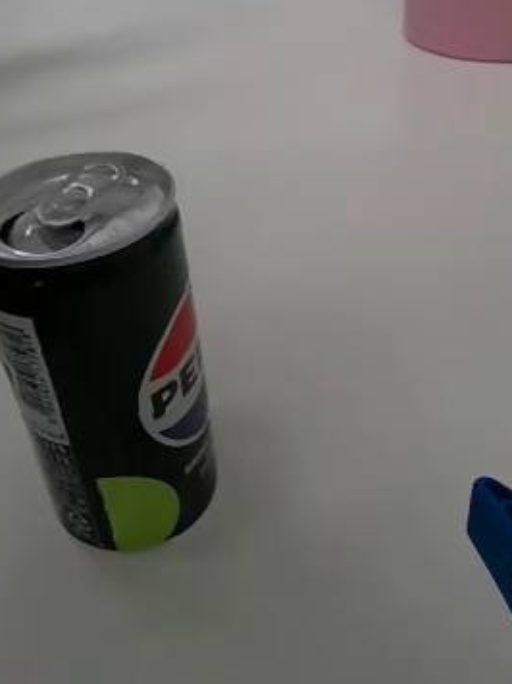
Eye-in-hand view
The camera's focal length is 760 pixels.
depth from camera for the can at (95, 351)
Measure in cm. 17.2 cm
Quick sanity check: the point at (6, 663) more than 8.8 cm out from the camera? Yes
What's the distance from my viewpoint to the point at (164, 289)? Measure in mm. 175 mm
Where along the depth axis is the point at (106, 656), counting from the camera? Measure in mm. 196 mm
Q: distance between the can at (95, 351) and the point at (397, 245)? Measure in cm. 19.6 cm
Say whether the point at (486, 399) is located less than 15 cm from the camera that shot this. No
